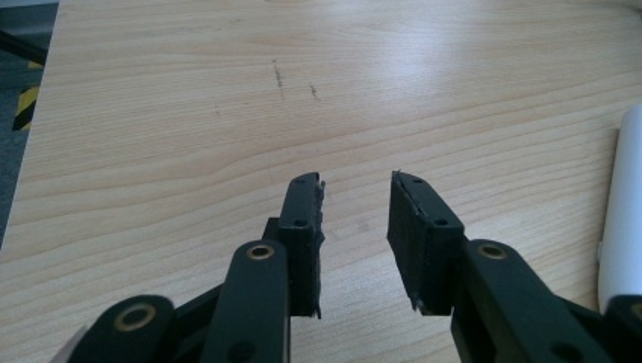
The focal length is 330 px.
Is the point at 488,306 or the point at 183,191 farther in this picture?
the point at 183,191

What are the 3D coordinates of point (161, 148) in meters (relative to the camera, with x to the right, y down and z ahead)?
(-0.091, -0.019, 0.186)

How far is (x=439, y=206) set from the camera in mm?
83

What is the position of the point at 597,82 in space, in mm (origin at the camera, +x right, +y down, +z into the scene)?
(204, -74, 241)

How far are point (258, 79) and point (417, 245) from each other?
178mm

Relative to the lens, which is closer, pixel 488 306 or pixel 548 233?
pixel 488 306

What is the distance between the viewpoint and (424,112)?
21.3 cm

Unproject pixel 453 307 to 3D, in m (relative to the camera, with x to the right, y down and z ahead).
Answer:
(0.031, 0.030, 0.077)

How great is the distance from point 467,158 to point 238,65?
163 millimetres

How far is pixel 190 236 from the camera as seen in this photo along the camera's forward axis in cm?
15.9

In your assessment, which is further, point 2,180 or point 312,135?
point 2,180

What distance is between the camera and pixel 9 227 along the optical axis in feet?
0.513

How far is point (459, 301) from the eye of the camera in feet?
0.241

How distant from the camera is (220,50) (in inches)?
9.31

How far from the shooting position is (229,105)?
20.7 cm

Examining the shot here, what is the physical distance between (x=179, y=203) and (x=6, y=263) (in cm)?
7.7

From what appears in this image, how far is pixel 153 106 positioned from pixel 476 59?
230 mm

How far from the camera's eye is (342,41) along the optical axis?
250 millimetres

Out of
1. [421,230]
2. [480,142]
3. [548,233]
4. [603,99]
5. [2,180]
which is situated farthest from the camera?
[2,180]

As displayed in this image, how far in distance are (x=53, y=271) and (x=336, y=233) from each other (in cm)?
13.0

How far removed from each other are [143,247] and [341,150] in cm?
11.4

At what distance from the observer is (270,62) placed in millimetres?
232

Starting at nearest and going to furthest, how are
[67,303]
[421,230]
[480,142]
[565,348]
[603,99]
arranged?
[565,348]
[421,230]
[67,303]
[480,142]
[603,99]
